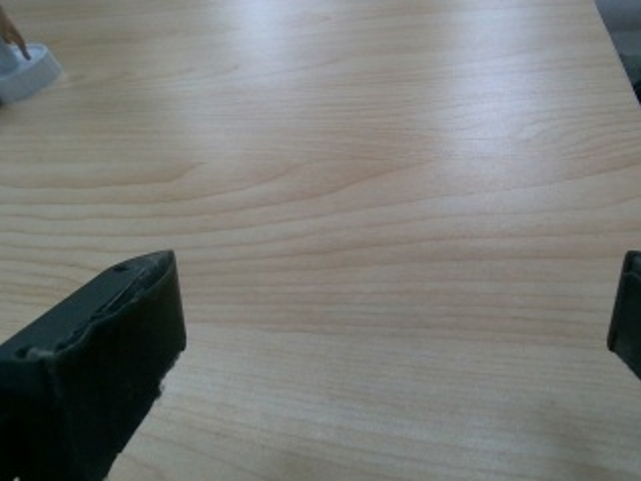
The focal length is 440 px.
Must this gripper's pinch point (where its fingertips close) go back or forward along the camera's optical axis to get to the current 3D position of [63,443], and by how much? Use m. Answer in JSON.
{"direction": "back", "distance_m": 0.052}

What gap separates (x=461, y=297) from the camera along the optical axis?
0.14 metres

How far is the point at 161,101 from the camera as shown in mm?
267

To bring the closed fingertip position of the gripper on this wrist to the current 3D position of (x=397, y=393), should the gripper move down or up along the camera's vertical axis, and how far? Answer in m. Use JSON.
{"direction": "down", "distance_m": 0.036}

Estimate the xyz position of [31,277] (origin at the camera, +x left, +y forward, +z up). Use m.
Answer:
(0.116, 0.185, -0.015)

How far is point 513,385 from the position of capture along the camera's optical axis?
0.11m

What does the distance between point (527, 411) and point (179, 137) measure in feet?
0.67

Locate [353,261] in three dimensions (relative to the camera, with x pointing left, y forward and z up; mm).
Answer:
(-12, 154, -7)

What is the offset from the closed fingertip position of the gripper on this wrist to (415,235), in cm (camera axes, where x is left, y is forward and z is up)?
(-1.6, 4.5, 0.8)

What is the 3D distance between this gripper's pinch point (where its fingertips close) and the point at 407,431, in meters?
0.04

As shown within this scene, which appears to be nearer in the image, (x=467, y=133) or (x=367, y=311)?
(x=367, y=311)

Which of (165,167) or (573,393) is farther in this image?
(165,167)

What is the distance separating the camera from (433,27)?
0.27m

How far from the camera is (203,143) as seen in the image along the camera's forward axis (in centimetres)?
22.6

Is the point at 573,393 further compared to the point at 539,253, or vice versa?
the point at 539,253

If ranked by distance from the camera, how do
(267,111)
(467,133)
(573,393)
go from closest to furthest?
1. (573,393)
2. (467,133)
3. (267,111)

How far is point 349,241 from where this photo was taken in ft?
0.53

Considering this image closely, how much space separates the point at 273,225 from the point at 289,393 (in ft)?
0.23

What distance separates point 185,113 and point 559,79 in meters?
0.20

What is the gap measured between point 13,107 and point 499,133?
0.30 meters

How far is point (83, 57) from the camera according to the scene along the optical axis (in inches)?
13.47

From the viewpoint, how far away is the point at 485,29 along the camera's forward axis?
0.823 ft

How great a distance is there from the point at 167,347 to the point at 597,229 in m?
0.14

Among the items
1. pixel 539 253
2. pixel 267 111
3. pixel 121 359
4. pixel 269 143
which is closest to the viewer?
pixel 121 359

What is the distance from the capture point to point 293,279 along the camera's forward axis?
155 mm

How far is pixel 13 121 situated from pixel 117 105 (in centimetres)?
6.9

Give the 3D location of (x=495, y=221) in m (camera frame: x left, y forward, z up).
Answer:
(-0.064, 0.152, 0.007)
